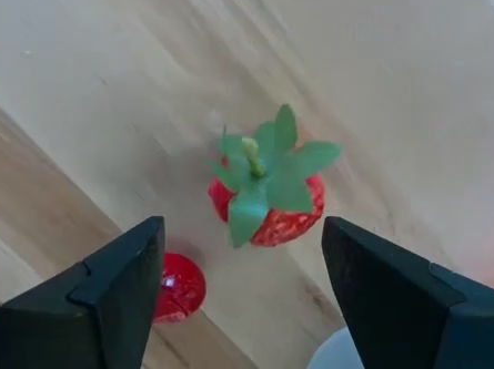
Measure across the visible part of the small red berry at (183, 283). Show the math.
True size ≈ 2.2 cm
Edges: (176, 322), (188, 258)
Apparent size = √((188 − 176)² + (322 − 258)²) = 65 px
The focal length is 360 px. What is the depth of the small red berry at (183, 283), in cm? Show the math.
Depth = focal length × true size ÷ apparent size = 360 × 2.2 ÷ 65 = 12.2 cm
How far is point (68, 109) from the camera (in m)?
0.119
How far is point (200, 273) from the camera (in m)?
0.131
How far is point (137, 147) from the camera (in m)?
0.122
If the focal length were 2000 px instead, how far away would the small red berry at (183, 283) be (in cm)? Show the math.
Depth = focal length × true size ÷ apparent size = 2000 × 2.2 ÷ 65 = 67.7 cm
